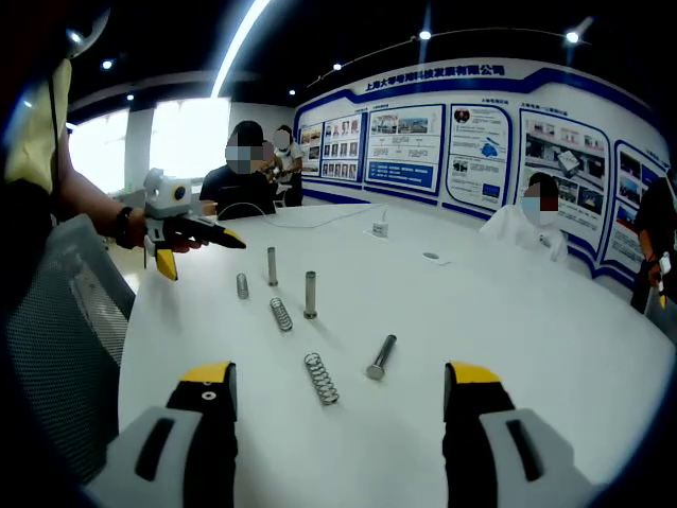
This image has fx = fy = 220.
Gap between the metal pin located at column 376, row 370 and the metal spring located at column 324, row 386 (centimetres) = 3.3 centimeters
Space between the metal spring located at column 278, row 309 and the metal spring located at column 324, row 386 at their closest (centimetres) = 4.3 centimeters
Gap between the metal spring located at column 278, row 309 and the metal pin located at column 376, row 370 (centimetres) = 9.9 centimeters
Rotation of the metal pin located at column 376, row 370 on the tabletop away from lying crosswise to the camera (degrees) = 58 degrees
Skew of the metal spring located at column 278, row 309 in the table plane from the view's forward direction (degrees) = 33 degrees
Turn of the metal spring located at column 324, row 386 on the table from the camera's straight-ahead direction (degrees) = 23 degrees
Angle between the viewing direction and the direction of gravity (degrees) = 69 degrees
